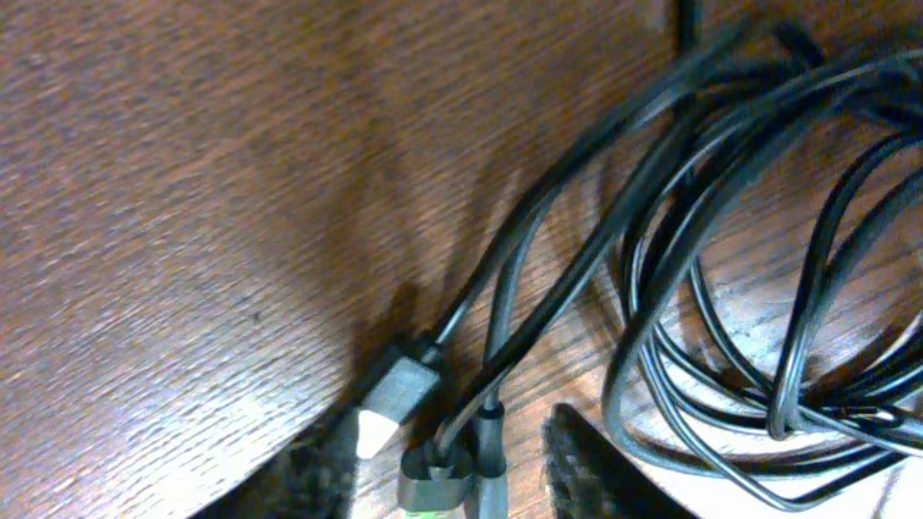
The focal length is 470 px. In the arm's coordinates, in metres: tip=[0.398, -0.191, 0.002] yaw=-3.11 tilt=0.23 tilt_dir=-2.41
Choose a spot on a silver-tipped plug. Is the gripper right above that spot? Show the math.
Silver-tipped plug: at (385, 404)
Going straight down, the gripper lands at: (456, 419)
Error right in the picture ≈ -0.014 m
Error up in the picture ≈ 0.002 m
Picture right, in the arm's axes = (cos(yaw), sin(yaw)) = (cos(-3.11), sin(-3.11)) = (-1.000, -0.032)
Picture up, in the arm's axes = (-sin(yaw), cos(yaw)) = (0.032, -1.000)
Move = error right · picture right + error up · picture up = -0.014 · (-1.000, -0.032) + 0.002 · (0.032, -1.000) = (0.014, -0.002) m
Goal = tip + move = (0.398, -0.191) + (0.014, -0.002) = (0.412, -0.193) m
Length of the move = √(0.014² + (-0.002)²) = 0.014 m
Lined up (within 0.02 m)? 0.014 < 0.02, so yes
